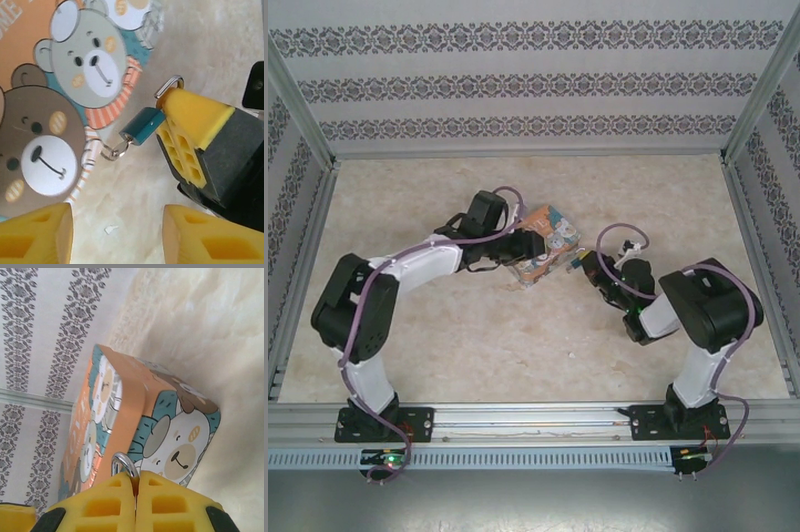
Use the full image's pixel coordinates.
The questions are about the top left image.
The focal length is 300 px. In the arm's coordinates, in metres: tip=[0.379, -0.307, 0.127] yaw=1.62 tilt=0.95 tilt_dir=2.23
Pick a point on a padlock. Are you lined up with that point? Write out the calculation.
Padlock: at (144, 125)
Going straight down, the gripper lands at: (52, 199)
Error right in the picture ≈ 0.076 m
Error up in the picture ≈ 0.028 m
Picture right, in the arm's axes = (cos(yaw), sin(yaw)) = (cos(1.62), sin(1.62)) = (-0.049, 0.999)
Picture up, in the arm's axes = (-sin(yaw), cos(yaw)) = (-0.999, -0.049)
Move = error right × picture right + error up × picture up = 0.076 × (-0.049, 0.999) + 0.028 × (-0.999, -0.049) = (-0.032, 0.075) m
Goal = tip + move = (0.379, -0.307) + (-0.032, 0.075) = (0.347, -0.232) m
Distance to move = √((-0.032)² + 0.075²) = 0.082 m
Lined up (within 0.02 m)? 0.082 ≥ 0.02, so no
